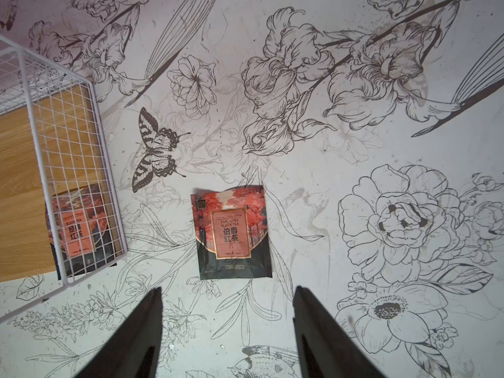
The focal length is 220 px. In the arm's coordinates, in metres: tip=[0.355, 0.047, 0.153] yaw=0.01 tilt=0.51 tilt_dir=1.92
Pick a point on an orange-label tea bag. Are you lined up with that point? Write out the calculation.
Orange-label tea bag: pixel (75, 233)
Spot straight below the gripper: (254, 230)
Offset right in the picture ≈ -0.202 m
Offset up in the picture ≈ -0.010 m
Picture right, in the arm's axes = (cos(yaw), sin(yaw)) = (cos(0.01), sin(0.01)) = (1.000, 0.010)
Picture up, in the arm's axes = (-sin(yaw), cos(yaw)) = (-0.010, 1.000)
Move = offset right · picture right + offset up · picture up = -0.202 · (1.000, 0.010) + (-0.010) · (-0.010, 1.000) = (-0.202, -0.012) m
Target = tip + move = (0.355, 0.047) + (-0.202, -0.012) = (0.153, 0.035) m
Distance to move = √((-0.202)² + (-0.012)²) = 0.202 m
Lined up (within 0.02 m)? 0.202 ≥ 0.02, so no
